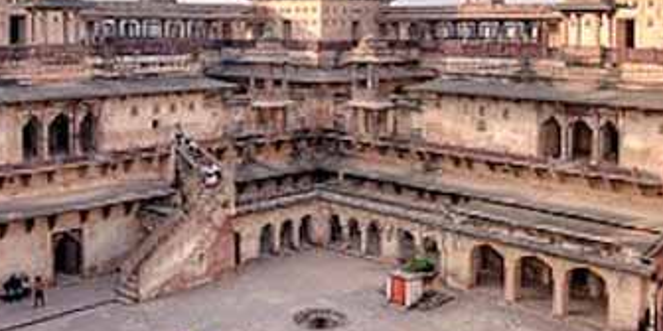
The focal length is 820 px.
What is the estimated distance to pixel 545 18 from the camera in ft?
148

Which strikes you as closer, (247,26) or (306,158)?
(306,158)

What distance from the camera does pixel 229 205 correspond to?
103ft

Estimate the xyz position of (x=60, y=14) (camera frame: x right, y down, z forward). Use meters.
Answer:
(-12.57, -6.99, 37.31)

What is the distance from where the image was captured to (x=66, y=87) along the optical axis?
32800 millimetres

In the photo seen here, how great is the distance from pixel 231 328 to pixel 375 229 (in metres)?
9.52

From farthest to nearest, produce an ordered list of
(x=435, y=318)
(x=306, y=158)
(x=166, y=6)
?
(x=166, y=6) > (x=306, y=158) > (x=435, y=318)

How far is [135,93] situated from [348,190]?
393 inches

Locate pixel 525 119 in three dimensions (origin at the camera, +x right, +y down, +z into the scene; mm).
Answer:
(7666, -1879, 32663)

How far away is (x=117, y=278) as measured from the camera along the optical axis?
100 feet

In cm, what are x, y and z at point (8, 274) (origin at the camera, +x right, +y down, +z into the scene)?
(-1133, 379, 2915)

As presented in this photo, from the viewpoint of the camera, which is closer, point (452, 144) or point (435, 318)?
point (435, 318)

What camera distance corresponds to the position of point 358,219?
34067 mm

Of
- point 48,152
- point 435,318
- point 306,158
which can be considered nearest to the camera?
point 435,318

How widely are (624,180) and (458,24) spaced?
23.8 m

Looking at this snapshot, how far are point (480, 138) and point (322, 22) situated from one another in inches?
601

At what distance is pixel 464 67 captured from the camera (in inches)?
1497

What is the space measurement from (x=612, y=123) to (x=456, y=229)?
23.8 feet

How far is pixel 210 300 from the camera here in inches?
1127

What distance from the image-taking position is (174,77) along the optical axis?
3730 centimetres

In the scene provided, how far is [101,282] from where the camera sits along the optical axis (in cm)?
3052

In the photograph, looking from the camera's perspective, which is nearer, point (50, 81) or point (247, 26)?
point (50, 81)

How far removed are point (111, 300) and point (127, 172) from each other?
6901 mm
